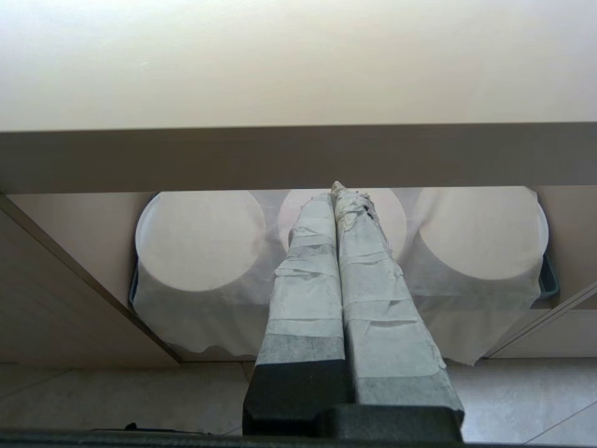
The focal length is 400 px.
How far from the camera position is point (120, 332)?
0.802 m

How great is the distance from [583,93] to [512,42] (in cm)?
8.3

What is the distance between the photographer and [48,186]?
0.414m

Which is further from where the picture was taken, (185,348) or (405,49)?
(185,348)

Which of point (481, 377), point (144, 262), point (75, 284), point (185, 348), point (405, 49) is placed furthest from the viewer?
point (481, 377)

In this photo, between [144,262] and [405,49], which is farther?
[144,262]

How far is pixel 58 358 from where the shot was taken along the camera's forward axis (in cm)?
99.2

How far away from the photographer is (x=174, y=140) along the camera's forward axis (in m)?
0.337

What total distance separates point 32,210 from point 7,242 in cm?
5.4

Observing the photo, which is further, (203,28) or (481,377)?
(481,377)

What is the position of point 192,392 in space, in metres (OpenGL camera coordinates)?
(-0.282, -0.450, -1.063)

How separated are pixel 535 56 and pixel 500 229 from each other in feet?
1.455

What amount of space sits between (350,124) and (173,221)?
1.759ft

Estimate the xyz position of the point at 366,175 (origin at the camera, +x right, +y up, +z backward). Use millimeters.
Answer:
(68, 48, -396)

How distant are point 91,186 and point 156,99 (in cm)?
13.8

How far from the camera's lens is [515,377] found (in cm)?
106.6

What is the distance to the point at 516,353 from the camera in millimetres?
1012

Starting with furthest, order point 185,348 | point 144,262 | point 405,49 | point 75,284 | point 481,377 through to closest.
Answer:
point 481,377, point 185,348, point 144,262, point 75,284, point 405,49

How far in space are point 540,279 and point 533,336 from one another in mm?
244

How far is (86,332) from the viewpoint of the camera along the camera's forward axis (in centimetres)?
80.0

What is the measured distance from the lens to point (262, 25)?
39.6 cm

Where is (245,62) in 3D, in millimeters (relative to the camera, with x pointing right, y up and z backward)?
(-48, 147, -366)

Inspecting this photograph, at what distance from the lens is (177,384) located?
1.075 m
